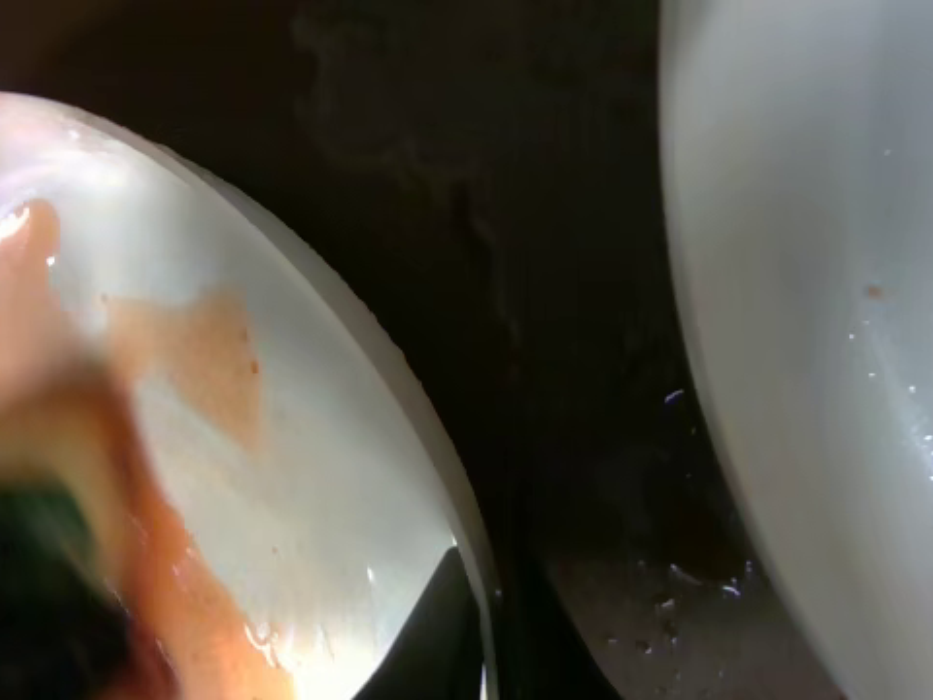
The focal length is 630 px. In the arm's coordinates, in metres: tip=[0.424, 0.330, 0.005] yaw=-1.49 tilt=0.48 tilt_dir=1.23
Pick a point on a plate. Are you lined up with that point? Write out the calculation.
Plate: at (263, 333)
Going straight down, the gripper lands at: (512, 550)
Offset right in the picture ~ -0.045 m
Offset up in the picture ~ 0.033 m
Picture right, in the arm's axes = (cos(yaw), sin(yaw)) = (cos(-1.49), sin(-1.49)) = (0.081, -0.997)
Picture up, in the arm's axes = (-sin(yaw), cos(yaw)) = (0.997, 0.081)
Move = offset right * picture right + offset up * picture up = -0.045 * (0.081, -0.997) + 0.033 * (0.997, 0.081) = (0.029, 0.048) m
New position = tip + move = (0.424, 0.330) + (0.029, 0.048) = (0.453, 0.378) m
Length of the move = sqrt(0.029**2 + 0.048**2) = 0.056 m
Lined up (within 0.02 m)? 0.056 >= 0.02, so no
